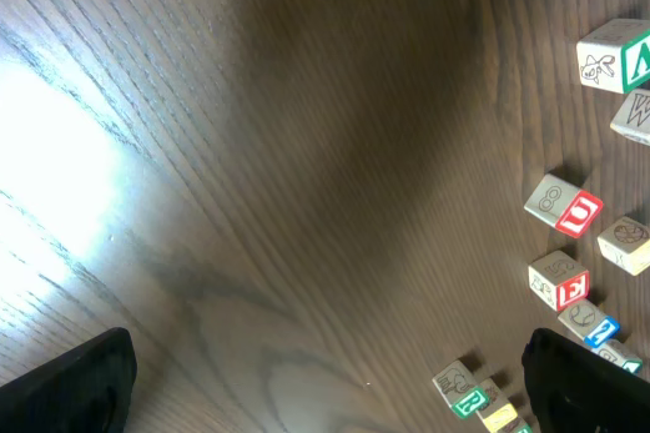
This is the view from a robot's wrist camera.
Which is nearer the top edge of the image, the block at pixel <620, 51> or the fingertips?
The block at pixel <620, 51> is closer to the top edge than the fingertips.

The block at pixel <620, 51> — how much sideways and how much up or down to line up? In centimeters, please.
To center the block at pixel <620, 51> on the tool axis, the gripper moves 16.6 cm to the right and 5.3 cm up.

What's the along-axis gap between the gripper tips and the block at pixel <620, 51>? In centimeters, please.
For the fingertips to be even with the block at pixel <620, 51>, the arm must advance 17.0 cm.

